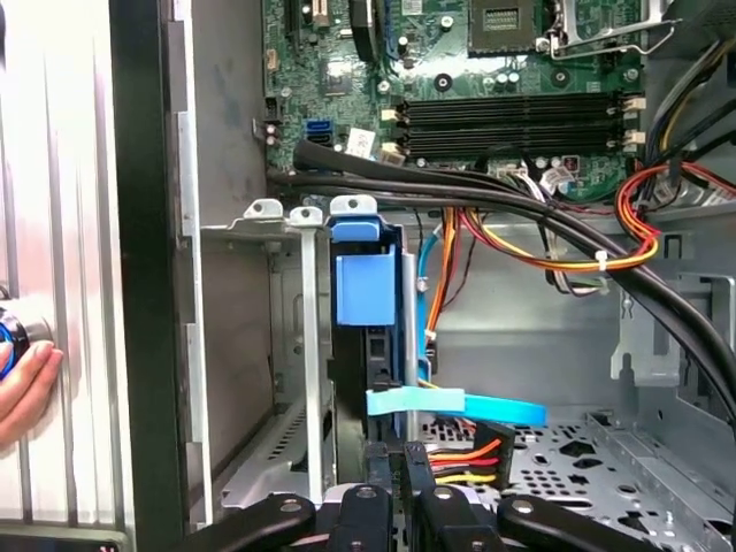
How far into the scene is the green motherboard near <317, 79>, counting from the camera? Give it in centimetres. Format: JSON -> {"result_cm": 30.5}
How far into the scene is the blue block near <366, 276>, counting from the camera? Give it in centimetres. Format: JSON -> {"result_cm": 16.8}
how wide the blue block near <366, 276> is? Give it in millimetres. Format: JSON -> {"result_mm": 22}
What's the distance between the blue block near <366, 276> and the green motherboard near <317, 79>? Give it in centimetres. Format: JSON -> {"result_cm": 19.4}
